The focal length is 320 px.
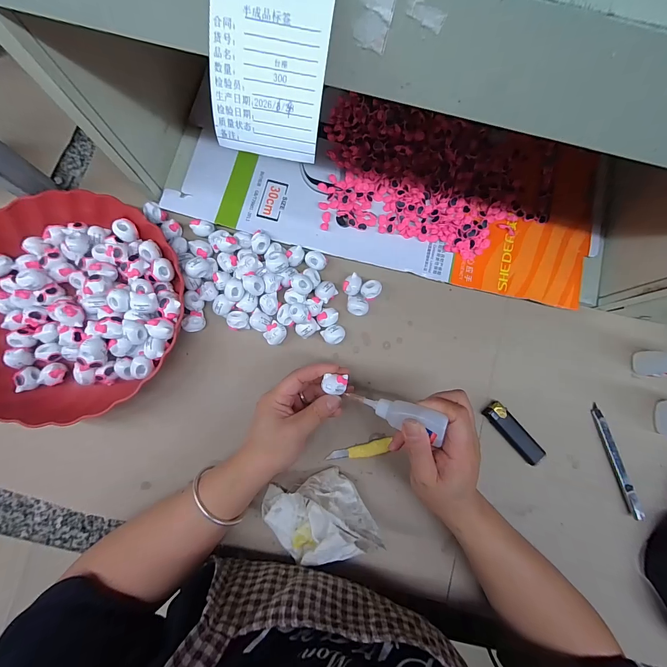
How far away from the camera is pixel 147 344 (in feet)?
1.088

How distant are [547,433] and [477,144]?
38.6 cm

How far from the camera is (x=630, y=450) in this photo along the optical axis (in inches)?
15.95

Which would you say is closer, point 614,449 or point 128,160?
point 128,160

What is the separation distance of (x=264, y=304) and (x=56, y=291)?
0.239 metres

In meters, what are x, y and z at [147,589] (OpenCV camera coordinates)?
(-0.163, 0.225, 0.279)

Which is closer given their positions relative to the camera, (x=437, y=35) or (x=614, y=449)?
(x=437, y=35)

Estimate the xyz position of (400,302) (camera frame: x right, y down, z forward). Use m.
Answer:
(0.083, -0.039, 0.395)

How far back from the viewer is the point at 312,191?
1.291ft

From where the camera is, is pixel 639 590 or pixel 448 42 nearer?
pixel 448 42

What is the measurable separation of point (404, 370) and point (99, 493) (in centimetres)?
37.3

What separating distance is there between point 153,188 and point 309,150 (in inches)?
11.85

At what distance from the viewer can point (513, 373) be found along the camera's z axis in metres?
0.458

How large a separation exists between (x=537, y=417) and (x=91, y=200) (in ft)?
2.024

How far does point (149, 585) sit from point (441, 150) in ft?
1.801

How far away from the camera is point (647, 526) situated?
375mm

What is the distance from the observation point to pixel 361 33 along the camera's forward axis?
0.153 m

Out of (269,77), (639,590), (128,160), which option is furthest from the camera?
(639,590)

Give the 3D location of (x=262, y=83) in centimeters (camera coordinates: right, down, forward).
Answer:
(-3.2, -11.4, 14.4)

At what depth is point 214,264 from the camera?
1.230 feet

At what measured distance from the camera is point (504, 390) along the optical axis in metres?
0.464

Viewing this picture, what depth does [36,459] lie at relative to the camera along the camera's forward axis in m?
0.350

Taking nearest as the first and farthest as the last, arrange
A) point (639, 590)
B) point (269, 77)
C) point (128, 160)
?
point (269, 77)
point (128, 160)
point (639, 590)
